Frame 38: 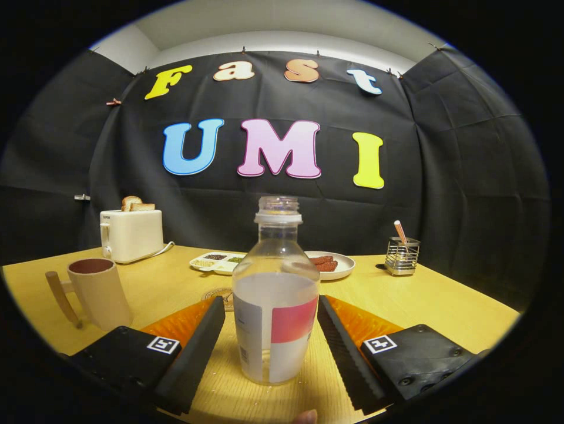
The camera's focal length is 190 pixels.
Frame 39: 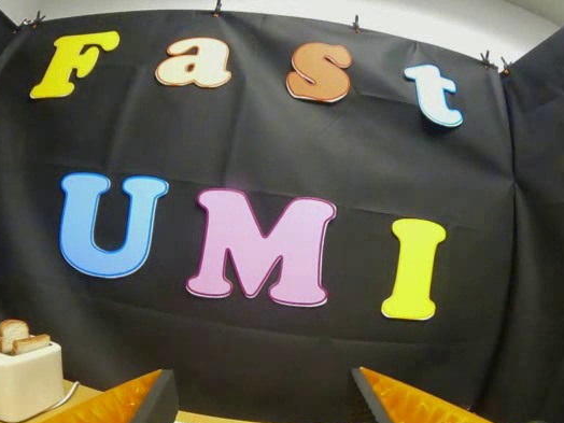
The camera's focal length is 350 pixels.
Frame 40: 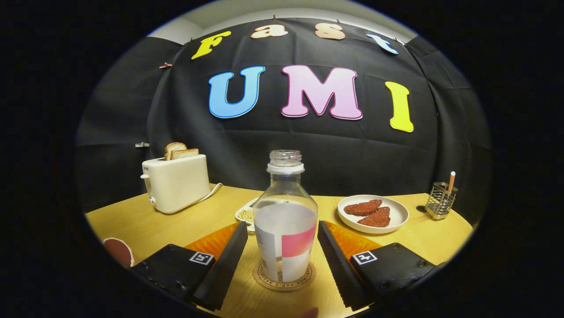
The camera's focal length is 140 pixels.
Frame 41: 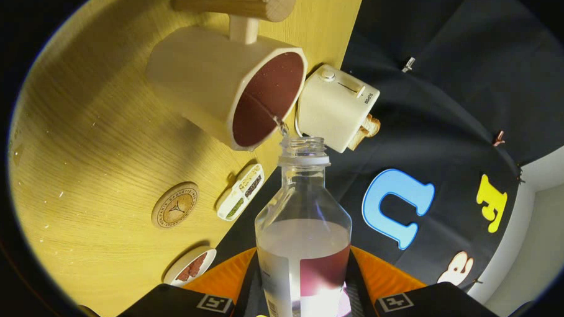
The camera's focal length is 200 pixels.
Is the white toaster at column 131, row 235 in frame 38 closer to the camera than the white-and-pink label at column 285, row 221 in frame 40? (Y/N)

N

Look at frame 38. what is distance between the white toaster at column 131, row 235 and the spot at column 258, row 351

Roughly 51.3 cm

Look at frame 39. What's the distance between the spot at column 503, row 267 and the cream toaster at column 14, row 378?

Roughly 121.0 cm

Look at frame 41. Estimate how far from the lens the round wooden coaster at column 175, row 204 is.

Roughly 25.1 cm

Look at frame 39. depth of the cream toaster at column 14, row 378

Roughly 41.7 cm

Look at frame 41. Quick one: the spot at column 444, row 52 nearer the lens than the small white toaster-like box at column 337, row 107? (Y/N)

N

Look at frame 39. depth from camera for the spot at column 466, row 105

Roughly 100.5 cm

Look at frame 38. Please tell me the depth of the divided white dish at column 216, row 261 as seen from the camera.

Roughly 45.9 cm

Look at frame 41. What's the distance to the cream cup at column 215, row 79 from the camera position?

Roughly 8.1 cm

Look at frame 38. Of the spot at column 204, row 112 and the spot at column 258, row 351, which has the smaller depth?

The spot at column 258, row 351

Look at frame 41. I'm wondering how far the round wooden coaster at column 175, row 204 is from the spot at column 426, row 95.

Roughly 122.2 cm

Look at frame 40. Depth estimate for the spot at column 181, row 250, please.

Roughly 6.4 cm

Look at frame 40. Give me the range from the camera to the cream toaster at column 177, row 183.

Roughly 31.2 cm

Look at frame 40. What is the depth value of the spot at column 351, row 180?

Roughly 56.3 cm

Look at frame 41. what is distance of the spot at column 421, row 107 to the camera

Roughly 84.8 cm

